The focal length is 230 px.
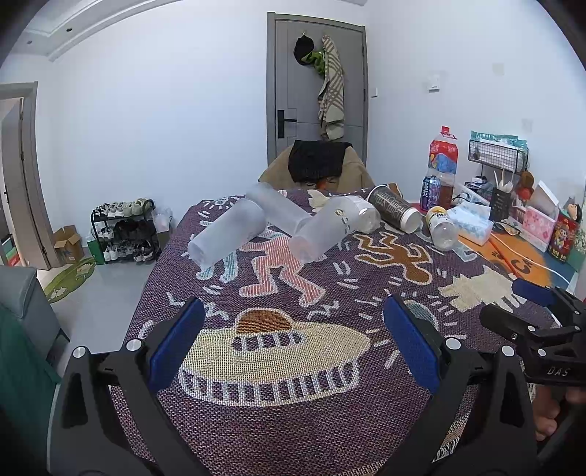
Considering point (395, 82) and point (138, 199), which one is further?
point (138, 199)

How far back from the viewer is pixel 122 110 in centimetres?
127.4

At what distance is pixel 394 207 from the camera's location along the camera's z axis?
0.49 metres

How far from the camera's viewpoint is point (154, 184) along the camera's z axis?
1638 millimetres

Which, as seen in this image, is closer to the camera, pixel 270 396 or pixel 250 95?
pixel 270 396

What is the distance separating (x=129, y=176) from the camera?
1540 mm

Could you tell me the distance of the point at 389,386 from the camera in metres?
0.18

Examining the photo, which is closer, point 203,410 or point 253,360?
point 203,410

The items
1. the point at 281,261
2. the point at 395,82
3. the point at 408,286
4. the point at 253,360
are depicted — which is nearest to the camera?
the point at 253,360

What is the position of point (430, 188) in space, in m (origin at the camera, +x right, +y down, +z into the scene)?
(0.441, -0.150, 0.616)

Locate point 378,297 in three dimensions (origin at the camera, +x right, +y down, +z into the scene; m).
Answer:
(0.125, 0.092, 0.303)

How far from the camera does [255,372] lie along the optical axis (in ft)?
0.66

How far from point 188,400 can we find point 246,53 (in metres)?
2.02

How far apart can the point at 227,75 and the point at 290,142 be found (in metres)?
0.79

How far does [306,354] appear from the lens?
22.2cm

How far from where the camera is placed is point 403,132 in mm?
1359

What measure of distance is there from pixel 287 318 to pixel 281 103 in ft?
5.78

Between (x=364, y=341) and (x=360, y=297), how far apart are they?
82 mm

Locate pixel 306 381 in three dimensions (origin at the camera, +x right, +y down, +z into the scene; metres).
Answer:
(0.013, 0.147, 0.192)

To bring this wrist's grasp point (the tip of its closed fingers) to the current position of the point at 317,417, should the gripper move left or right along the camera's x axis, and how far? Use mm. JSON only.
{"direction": "right", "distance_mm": 22}

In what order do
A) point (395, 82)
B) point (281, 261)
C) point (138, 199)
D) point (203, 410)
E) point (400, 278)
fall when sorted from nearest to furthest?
1. point (203, 410)
2. point (400, 278)
3. point (281, 261)
4. point (395, 82)
5. point (138, 199)

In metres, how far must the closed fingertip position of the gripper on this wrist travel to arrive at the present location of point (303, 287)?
0.20

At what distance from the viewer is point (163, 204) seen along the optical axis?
1733 millimetres

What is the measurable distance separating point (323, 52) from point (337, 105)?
49.7 cm

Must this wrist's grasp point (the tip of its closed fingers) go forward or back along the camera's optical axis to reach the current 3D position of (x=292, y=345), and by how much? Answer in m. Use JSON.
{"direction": "forward", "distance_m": 0.103}

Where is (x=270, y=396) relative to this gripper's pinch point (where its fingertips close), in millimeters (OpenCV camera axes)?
(-22, 121, 45)

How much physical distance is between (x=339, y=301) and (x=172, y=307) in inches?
9.13
